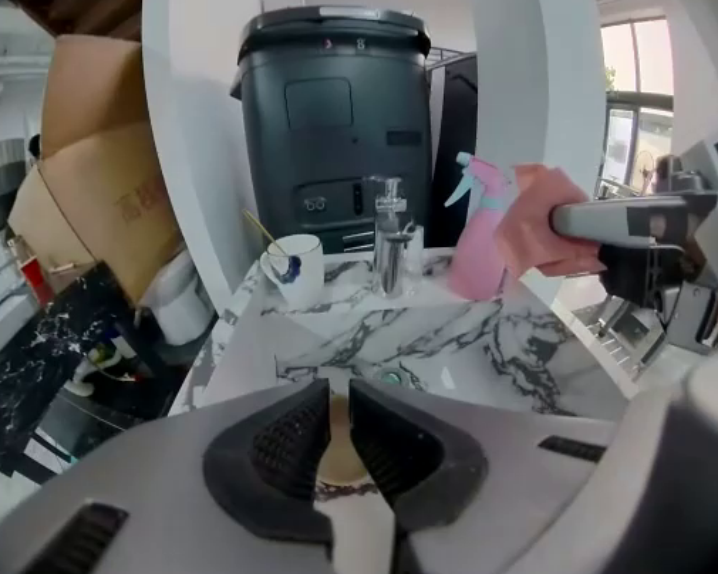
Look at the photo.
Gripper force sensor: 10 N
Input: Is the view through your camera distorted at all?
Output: Yes, the wide-angle lens makes the scene look curved and stretched.
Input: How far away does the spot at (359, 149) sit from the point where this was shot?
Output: 488mm
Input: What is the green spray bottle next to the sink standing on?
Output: The spray bottle is pink, and it's on the marble counter.
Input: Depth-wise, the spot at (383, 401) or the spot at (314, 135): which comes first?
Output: the spot at (383, 401)
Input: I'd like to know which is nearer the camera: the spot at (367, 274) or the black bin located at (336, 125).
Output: the spot at (367, 274)
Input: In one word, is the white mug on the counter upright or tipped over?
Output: Upright
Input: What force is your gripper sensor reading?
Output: My gripper force sensor is reading 10 N.
